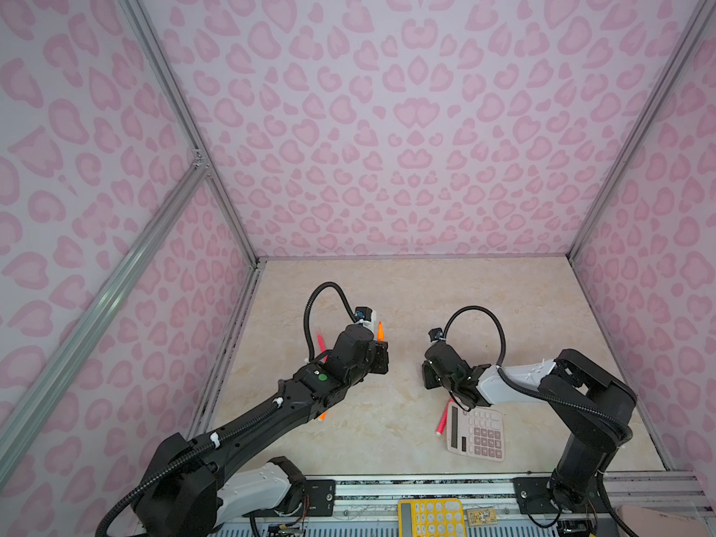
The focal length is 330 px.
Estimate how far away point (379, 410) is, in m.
0.88
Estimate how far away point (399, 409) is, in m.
0.88
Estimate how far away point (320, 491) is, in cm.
75.4
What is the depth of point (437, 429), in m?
0.84
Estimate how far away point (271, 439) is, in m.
0.51
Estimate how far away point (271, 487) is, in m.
0.60
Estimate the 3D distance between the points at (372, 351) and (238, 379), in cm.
46.3
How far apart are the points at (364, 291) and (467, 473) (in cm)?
61.5
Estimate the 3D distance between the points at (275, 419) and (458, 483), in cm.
50.1
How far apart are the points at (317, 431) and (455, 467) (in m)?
0.35
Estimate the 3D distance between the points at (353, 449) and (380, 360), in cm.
27.1
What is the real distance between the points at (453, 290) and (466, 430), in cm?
46.3
